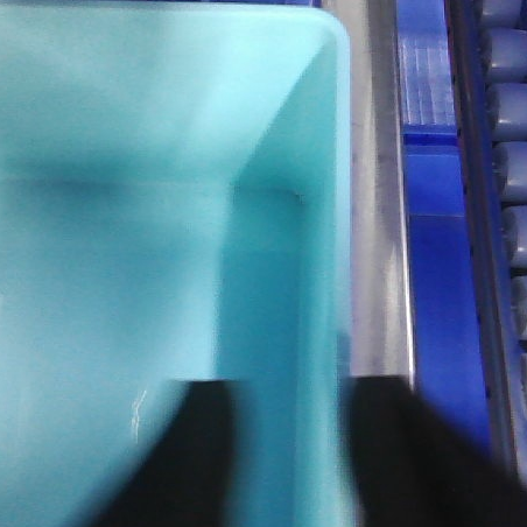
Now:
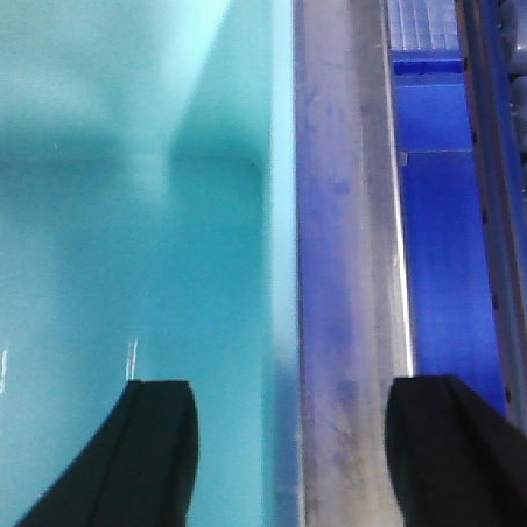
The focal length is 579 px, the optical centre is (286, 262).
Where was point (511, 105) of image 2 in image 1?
[493, 164]
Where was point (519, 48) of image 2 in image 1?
[500, 121]
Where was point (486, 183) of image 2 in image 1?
[473, 224]
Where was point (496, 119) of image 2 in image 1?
[481, 174]
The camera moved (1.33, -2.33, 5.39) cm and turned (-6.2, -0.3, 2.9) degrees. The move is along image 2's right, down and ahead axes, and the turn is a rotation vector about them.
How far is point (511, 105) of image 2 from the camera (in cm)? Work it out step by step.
Same point in image 1: (493, 164)
Lens distortion: small
With the camera's turn undone = (493, 164) rotated by (6.2, 0.3, -2.9) degrees = (495, 87)
Disparity in y = 87 - 105 = -18 px
Pixels from centre = 87 - 262 = -175 px
Depth = (focal length · move down - pixels from centre · move ahead) / disparity = (579 · (-2.33) - (-175) · 5.39) / (-18) = (-1349.07 - (-943.25)) / (-18) = -405.82 / (-18) = 22.5 cm
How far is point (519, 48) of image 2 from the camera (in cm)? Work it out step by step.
Same point in image 1: (500, 121)
Lens distortion: small
With the camera's turn undone = (500, 121) rotated by (6.2, 0.3, -2.9) degrees = (502, 41)
Disparity in x = 502 - 519 = -17 px
Pixels from centre = 502 - 286 = 216 px
Depth = (focal length · move right - pixels from centre · move ahead) / disparity = (579 · 1.33 - 216 · 5.39) / (-17) = (770.07 - 1164.24) / (-17) = -394.17 / (-17) = 23.2 cm
